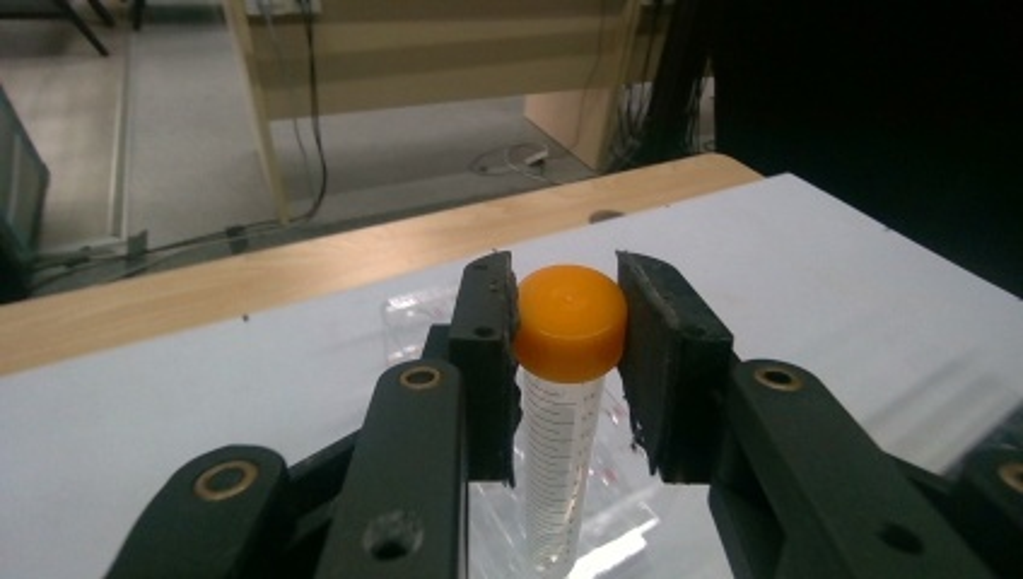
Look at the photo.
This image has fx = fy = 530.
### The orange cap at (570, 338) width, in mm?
17 mm

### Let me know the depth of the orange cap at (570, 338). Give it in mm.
84 mm

